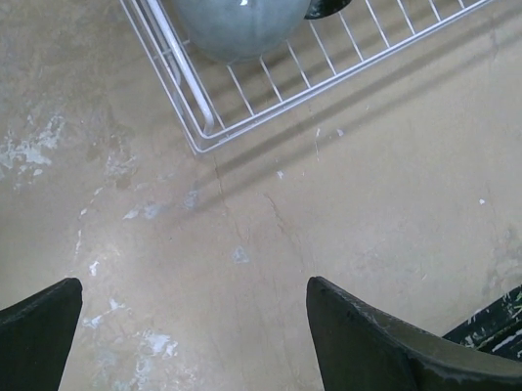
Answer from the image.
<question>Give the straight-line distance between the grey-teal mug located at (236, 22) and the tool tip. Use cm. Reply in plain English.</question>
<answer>17.3 centimeters away.</answer>
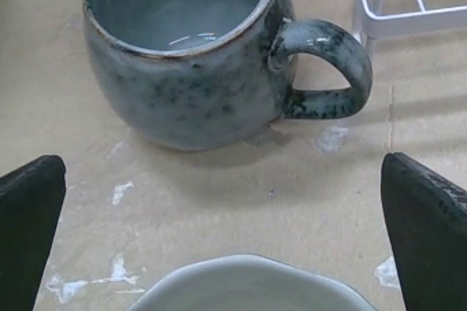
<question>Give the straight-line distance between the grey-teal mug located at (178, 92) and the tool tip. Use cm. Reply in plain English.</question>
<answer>6.4 centimeters away.</answer>
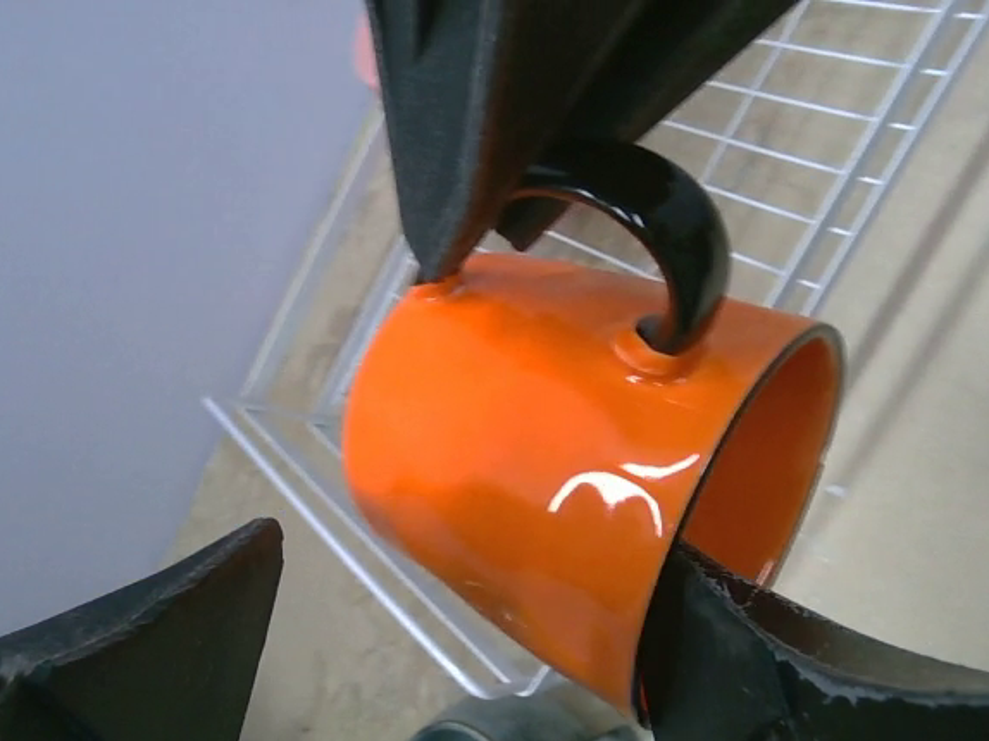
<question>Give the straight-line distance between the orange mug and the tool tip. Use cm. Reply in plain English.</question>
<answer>4.9 centimeters away.</answer>
